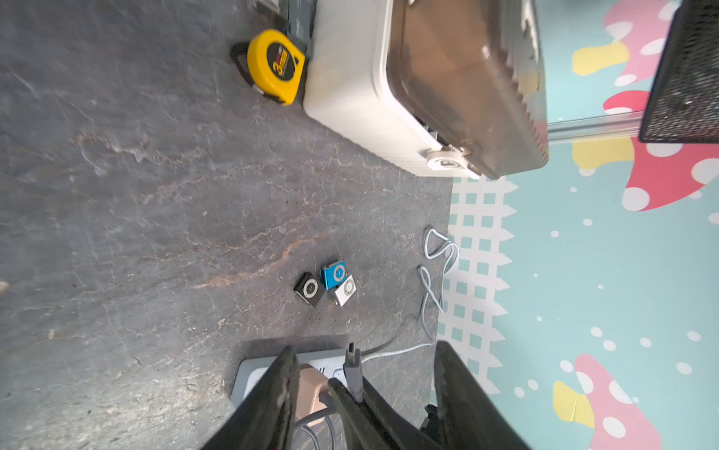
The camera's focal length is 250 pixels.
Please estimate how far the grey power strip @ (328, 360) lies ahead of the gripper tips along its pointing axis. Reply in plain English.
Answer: The forward offset of the grey power strip @ (328, 360) from the gripper's fingertips along the approach axis is 15.8 cm.
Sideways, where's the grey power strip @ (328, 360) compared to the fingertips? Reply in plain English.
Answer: The lateral move that lines the hand up with the grey power strip @ (328, 360) is 4.7 cm left.
